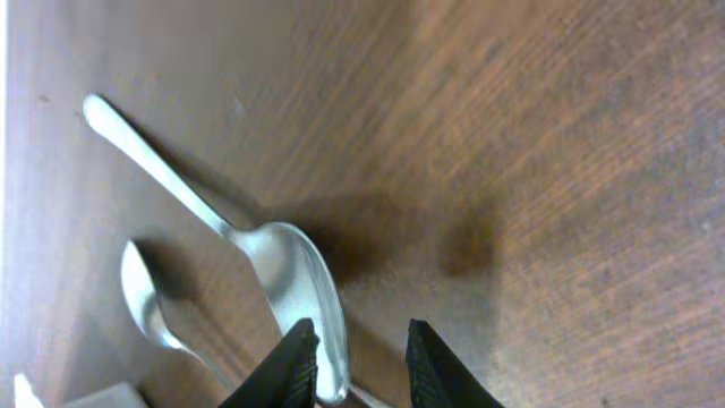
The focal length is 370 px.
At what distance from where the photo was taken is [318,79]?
0.112 m

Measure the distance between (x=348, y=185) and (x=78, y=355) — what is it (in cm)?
31.7

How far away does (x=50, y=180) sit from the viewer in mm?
244

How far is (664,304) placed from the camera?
0.078 m

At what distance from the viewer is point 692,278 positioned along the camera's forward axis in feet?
0.245

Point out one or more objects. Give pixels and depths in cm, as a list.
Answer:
- spoon (297, 282): 13.2 cm

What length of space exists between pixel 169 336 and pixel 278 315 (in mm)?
70

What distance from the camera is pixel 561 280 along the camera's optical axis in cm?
8.8

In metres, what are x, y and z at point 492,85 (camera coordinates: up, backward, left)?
(0.028, -0.087, -0.031)

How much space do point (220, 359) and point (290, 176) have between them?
0.366 ft

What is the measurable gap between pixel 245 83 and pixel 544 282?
11.2 cm

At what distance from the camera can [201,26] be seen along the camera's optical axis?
0.440ft

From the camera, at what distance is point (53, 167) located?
0.772 ft

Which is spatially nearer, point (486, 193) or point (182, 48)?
point (486, 193)

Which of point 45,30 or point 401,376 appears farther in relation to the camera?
point 45,30

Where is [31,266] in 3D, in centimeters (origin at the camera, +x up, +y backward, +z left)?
(-5.5, -31.1, 28.0)

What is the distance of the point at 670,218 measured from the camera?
74 millimetres

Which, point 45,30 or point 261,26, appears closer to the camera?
point 261,26
